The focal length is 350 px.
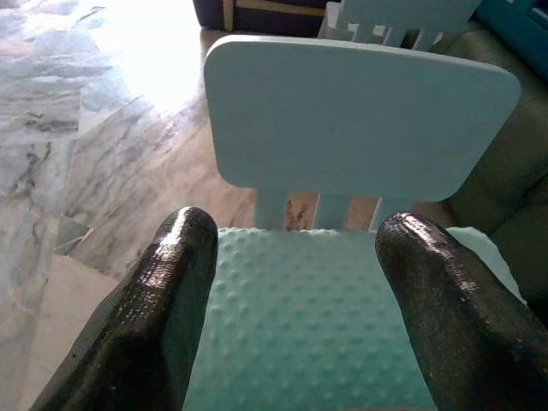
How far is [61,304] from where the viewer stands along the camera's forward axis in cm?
82.5

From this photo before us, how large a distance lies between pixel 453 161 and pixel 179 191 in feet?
2.677

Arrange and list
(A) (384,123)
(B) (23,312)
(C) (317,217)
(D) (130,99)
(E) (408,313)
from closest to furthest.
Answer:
(E) (408,313) → (A) (384,123) → (C) (317,217) → (B) (23,312) → (D) (130,99)

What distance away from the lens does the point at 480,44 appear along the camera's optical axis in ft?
3.253

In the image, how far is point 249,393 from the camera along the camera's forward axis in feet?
1.092

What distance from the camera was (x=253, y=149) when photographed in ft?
1.467

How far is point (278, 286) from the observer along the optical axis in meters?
0.387

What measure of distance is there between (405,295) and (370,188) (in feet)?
1.384

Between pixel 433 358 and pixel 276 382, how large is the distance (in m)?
0.296

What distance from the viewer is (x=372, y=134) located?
0.442 metres

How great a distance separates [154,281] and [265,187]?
422 mm

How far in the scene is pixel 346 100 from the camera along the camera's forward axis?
411mm

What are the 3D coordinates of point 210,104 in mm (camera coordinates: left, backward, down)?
(81, -407, -122)

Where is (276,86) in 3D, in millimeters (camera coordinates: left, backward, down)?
(2, -397, -141)

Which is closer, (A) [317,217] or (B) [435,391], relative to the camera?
(B) [435,391]

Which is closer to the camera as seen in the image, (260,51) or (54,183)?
(260,51)

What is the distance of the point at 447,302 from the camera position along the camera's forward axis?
0.069 metres
